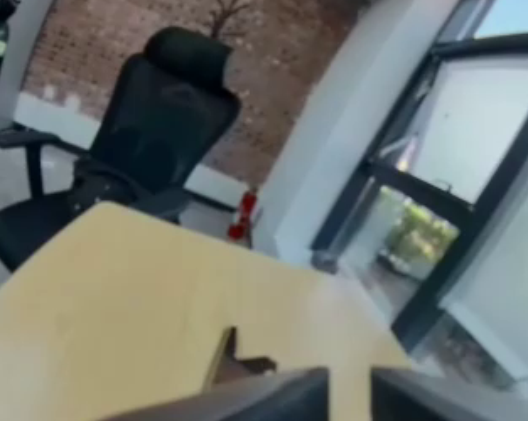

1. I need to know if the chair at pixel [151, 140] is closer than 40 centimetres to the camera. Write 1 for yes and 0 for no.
0
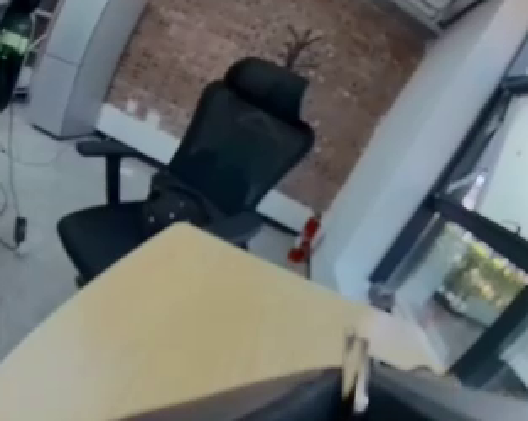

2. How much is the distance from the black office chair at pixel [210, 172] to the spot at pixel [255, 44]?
approximately 192.8 centimetres
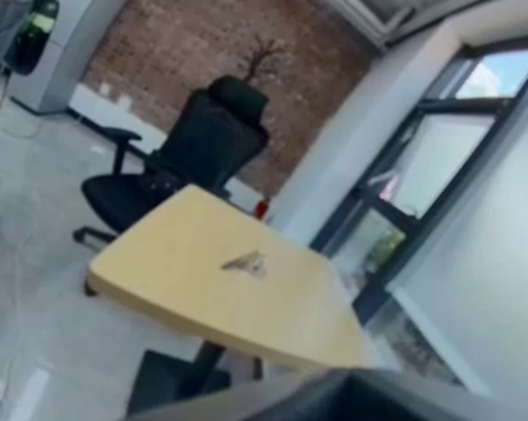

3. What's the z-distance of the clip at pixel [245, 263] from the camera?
approximately 63.8 centimetres
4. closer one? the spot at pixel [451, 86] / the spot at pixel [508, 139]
the spot at pixel [508, 139]
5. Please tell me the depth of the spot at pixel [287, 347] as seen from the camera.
approximately 43.3 centimetres
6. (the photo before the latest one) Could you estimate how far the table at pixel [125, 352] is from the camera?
approximately 24.3 centimetres
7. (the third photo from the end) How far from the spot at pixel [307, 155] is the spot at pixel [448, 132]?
approximately 87.4 centimetres
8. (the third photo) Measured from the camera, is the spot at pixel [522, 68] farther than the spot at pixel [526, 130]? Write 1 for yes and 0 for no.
1
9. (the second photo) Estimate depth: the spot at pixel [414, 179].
approximately 130.0 centimetres
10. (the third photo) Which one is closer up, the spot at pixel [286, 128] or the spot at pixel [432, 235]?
the spot at pixel [432, 235]
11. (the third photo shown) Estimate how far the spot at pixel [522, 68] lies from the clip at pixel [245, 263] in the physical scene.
approximately 200.2 centimetres
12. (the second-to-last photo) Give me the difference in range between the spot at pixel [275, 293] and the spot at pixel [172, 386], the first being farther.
approximately 21.3 centimetres
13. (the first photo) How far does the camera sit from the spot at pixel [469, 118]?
approximately 93.1 centimetres
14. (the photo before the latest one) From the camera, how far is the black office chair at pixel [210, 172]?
approximately 105.3 centimetres
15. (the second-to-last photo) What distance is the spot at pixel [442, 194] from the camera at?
approximately 120.9 centimetres
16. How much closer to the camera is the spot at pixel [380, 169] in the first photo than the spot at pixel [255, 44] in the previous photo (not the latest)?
101.6 centimetres
